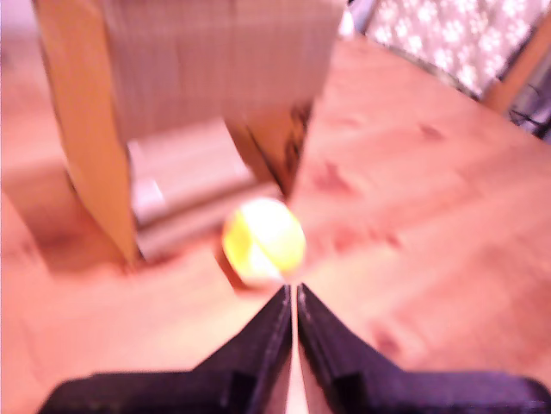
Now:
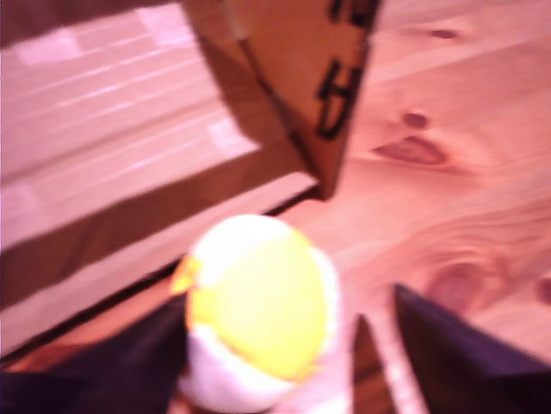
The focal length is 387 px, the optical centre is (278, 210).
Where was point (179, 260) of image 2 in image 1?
[218, 222]
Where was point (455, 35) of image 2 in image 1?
[355, 123]
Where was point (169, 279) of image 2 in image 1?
[213, 232]
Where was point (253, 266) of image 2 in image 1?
[263, 211]
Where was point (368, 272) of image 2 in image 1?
[308, 232]
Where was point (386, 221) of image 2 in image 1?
[317, 212]
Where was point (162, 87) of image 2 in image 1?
[208, 142]
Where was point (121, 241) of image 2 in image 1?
[193, 211]
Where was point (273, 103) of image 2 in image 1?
[260, 152]
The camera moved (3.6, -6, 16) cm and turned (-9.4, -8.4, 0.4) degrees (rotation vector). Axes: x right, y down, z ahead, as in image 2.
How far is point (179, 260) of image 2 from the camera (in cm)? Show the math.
Match in image 1: (218, 222)
Lens distortion: small
With the camera's turn undone = (218, 222) rotated by (9.4, 8.4, -0.4) degrees = (275, 159)
Disparity in y = 159 − 260 = -101 px
Pixels from centre = 159 − 210 = -51 px
Depth = (focal length × move down − pixels from centre × move ahead) ÷ disparity = (387 × (-6) − (-51) × 16) ÷ (-101) = (-2322 − (-816)) ÷ (-101) = -1506 ÷ (-101) = 14.9 cm
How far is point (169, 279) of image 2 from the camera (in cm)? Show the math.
Match in image 1: (213, 232)
Lens distortion: small
With the camera's turn undone = (213, 232) rotated by (9.4, 8.4, -0.4) degrees = (270, 169)
Disparity in y = 169 − 279 = -110 px
Pixels from centre = 169 − 210 = -41 px
Depth = (focal length × move down − pixels from centre × move ahead) ÷ disparity = (387 × (-6) − (-41) × 16) ÷ (-110) = (-2322 − (-656)) ÷ (-110) = -1666 ÷ (-110) = 15.1 cm
